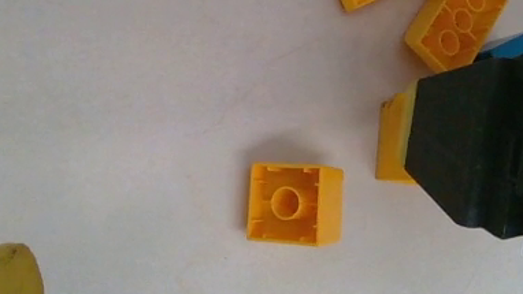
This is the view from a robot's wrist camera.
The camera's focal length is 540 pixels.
How far apart are the fingertips and the upturned square orange lego seen at (x=293, y=203)? Give it in millimeters. No need to be exact. Number only.

127

